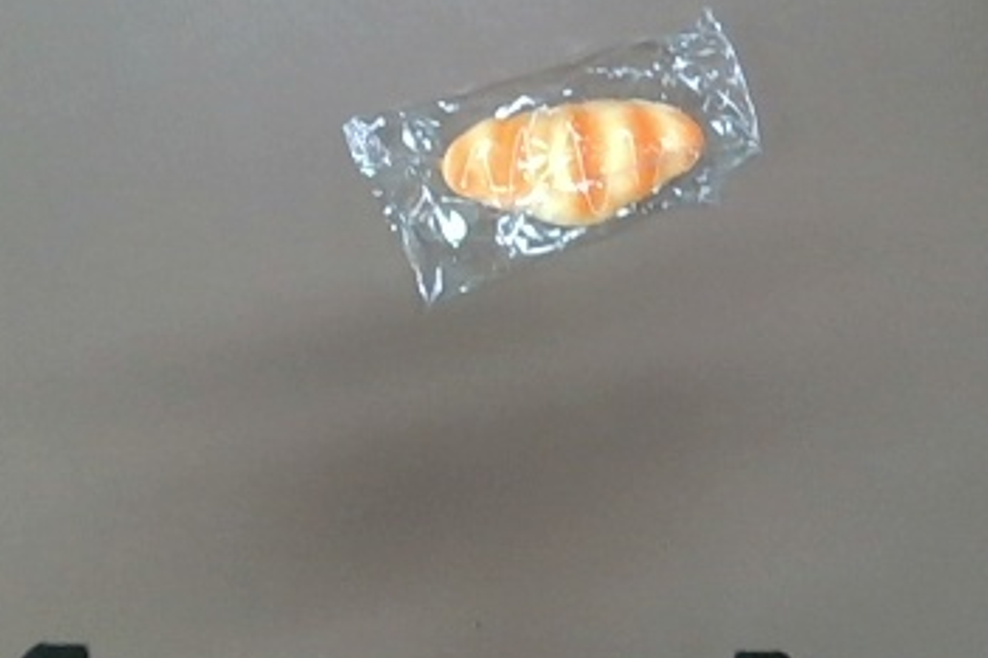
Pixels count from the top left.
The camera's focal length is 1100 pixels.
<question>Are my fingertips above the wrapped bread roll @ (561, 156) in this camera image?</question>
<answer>no</answer>
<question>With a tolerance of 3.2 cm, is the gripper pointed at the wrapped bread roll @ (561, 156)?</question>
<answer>no</answer>
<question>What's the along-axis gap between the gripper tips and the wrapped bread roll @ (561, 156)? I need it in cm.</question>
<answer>about 41.2 cm</answer>
